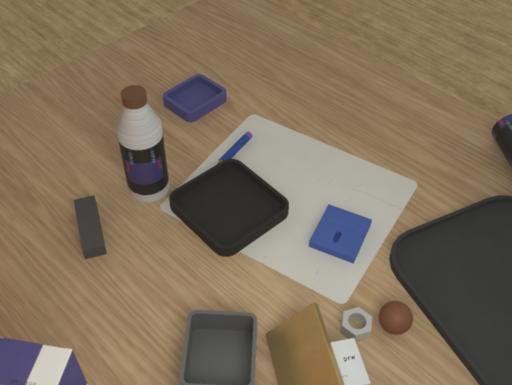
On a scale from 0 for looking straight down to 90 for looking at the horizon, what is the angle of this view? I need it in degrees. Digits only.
43
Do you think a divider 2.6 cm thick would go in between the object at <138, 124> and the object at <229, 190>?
Nope
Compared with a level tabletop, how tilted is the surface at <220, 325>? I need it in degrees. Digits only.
88
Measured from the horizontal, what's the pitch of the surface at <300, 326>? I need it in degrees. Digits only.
44
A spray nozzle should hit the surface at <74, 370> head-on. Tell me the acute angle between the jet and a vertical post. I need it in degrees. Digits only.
90
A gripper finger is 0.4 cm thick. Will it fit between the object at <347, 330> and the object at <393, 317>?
Yep
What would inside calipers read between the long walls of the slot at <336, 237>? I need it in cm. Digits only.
0.7
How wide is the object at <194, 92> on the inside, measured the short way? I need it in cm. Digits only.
5.7
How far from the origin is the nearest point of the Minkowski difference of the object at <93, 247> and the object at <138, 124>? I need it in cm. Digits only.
4.6
